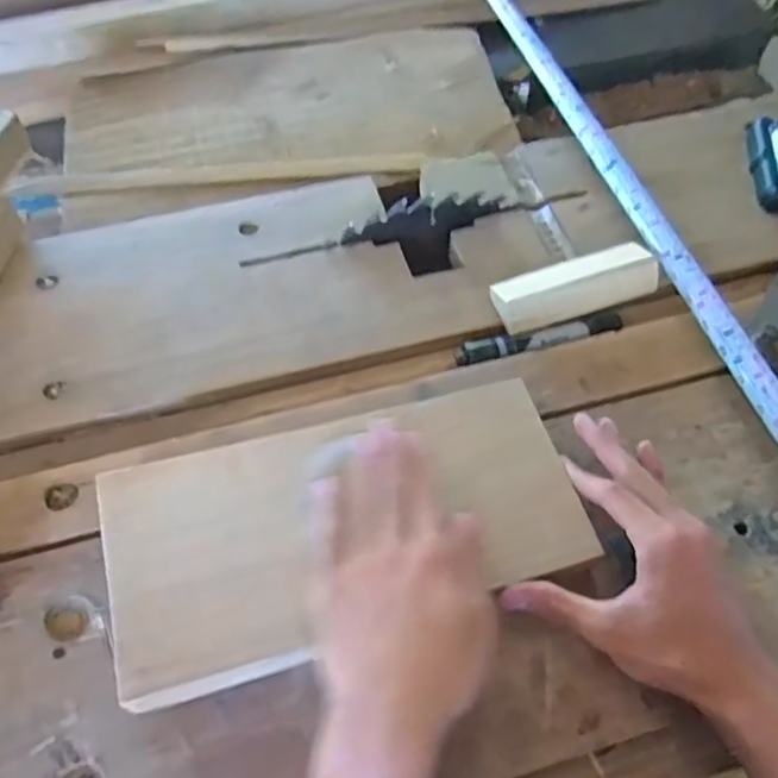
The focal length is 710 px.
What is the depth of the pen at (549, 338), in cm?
55.0
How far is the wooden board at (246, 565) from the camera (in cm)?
42.1
